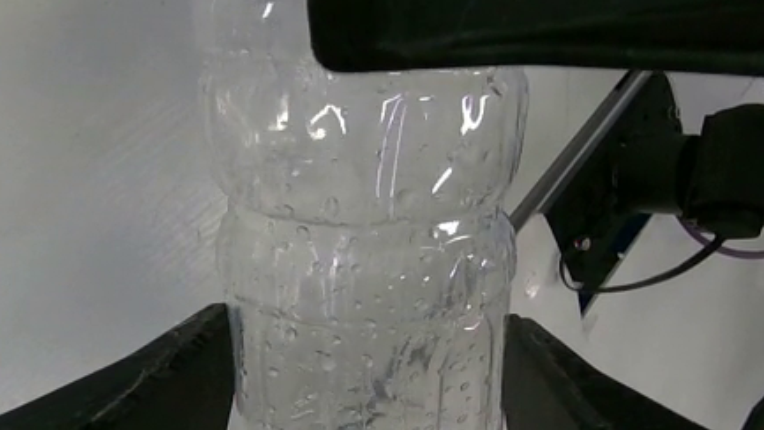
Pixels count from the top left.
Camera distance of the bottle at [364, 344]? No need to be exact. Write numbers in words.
Fifteen centimetres

